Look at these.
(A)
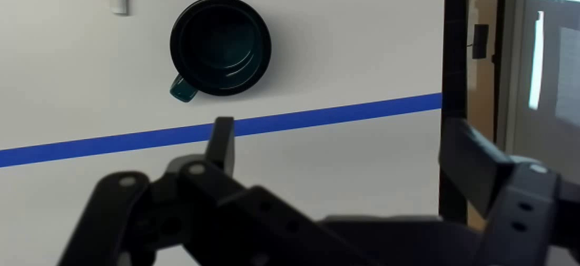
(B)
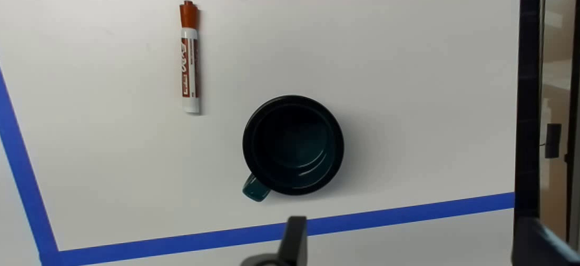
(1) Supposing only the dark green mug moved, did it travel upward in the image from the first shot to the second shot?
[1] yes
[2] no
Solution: 2
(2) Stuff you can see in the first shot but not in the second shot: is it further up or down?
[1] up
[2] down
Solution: 2
